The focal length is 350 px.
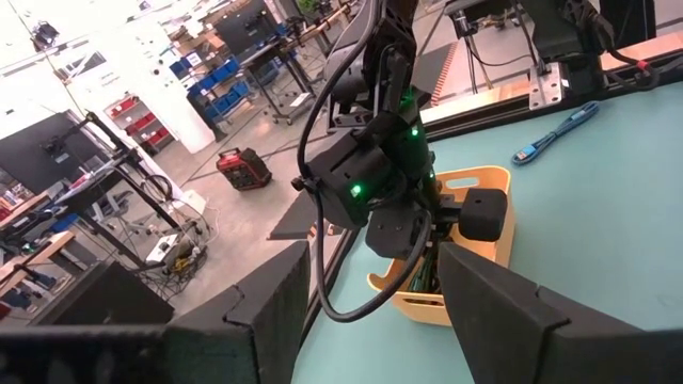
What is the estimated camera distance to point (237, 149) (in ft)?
11.081

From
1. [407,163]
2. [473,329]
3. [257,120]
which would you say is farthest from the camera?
[257,120]

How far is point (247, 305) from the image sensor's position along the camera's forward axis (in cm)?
6.4

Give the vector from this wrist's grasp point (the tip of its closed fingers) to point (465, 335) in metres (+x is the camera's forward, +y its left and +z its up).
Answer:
(-0.023, -0.021, -0.016)

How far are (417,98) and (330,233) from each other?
1.265 feet

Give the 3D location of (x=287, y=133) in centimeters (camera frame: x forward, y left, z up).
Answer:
(423.6, 69.8, 75.1)

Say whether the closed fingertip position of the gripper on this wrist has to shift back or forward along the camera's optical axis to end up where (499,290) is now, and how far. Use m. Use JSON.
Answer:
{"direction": "back", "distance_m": 0.037}

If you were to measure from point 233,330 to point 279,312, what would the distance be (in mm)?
15

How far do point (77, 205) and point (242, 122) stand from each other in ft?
11.362

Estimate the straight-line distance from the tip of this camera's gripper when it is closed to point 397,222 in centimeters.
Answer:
23.6

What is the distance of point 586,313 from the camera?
63mm

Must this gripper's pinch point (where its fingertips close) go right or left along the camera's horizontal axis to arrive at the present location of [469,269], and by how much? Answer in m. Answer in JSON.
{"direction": "right", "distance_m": 0.020}

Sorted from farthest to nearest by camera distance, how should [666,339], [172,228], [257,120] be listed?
1. [257,120]
2. [172,228]
3. [666,339]

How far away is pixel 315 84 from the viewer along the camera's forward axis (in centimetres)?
468.5

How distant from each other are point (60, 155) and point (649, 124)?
3.616m

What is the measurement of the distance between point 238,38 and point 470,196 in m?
4.496

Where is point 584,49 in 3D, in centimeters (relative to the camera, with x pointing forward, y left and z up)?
(51.5, -36.2, 22.0)

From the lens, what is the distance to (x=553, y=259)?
15.42 inches

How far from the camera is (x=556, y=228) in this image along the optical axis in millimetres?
419

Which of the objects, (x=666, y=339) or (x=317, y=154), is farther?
(x=317, y=154)

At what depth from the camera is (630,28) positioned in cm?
79.1

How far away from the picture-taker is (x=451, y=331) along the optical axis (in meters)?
0.387

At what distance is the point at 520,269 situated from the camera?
40.3 cm

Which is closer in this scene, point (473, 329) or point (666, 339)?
point (666, 339)

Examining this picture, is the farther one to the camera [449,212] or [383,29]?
[449,212]

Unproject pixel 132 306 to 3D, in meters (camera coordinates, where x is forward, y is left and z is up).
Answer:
(2.231, 1.380, -0.727)

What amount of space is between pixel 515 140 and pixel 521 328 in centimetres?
59.8
